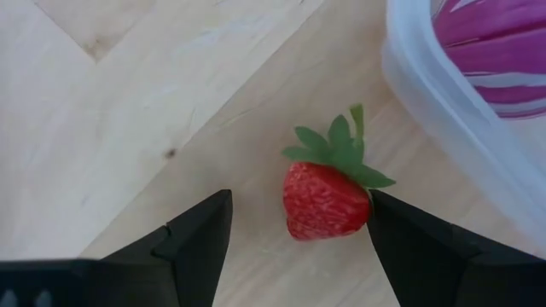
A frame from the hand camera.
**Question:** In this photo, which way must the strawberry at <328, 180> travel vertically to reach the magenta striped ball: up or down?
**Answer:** Up

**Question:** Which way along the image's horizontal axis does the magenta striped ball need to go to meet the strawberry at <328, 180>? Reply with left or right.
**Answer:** Left

